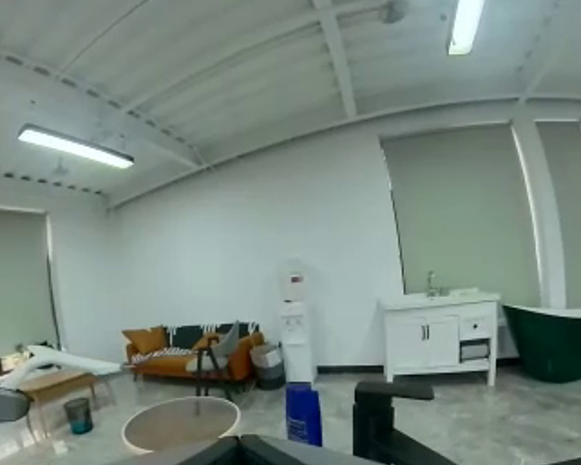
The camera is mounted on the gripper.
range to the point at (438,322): 2.14 m
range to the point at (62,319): 2.74 m
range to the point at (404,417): 1.66 m
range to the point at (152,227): 3.62 m
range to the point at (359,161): 3.03 m
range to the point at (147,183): 3.56 m
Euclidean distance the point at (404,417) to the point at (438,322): 0.85 m
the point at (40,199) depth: 2.80 m
